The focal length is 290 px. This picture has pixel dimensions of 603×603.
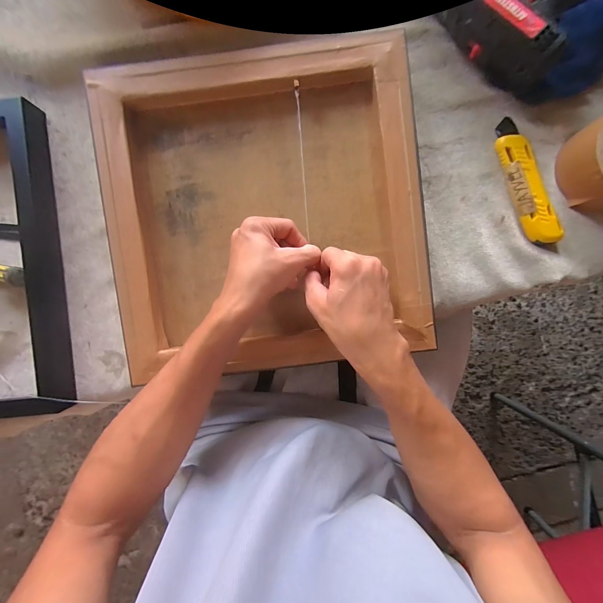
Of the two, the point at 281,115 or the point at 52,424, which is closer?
the point at 281,115

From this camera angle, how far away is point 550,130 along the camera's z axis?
1.083 feet

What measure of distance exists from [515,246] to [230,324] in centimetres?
32.9

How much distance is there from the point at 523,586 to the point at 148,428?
307 mm

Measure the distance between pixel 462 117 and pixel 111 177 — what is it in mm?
393

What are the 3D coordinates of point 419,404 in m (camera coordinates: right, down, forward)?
(0.103, 0.090, 0.254)

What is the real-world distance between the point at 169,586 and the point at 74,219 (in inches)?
14.21

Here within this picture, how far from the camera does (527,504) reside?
1.17m

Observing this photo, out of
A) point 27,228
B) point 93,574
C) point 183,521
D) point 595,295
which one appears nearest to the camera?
point 93,574

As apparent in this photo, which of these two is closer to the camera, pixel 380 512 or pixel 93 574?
pixel 93 574

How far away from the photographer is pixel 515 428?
1127 millimetres

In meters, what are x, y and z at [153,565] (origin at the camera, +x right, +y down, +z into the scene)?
(-0.104, 0.186, 0.205)

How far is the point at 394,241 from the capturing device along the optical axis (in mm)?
313

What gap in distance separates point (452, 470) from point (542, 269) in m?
0.24

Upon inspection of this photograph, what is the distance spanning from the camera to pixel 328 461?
0.30m

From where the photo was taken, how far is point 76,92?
325 mm

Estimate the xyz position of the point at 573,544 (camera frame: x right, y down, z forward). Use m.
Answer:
(0.421, 0.376, 0.451)

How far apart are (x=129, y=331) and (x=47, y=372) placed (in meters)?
0.11

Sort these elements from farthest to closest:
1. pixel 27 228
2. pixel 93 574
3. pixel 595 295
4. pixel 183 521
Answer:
pixel 595 295 → pixel 27 228 → pixel 183 521 → pixel 93 574

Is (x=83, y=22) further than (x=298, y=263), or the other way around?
(x=83, y=22)

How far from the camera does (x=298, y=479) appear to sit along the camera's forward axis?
0.848ft

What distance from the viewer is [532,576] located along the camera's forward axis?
0.715ft

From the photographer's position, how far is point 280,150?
1.070 feet
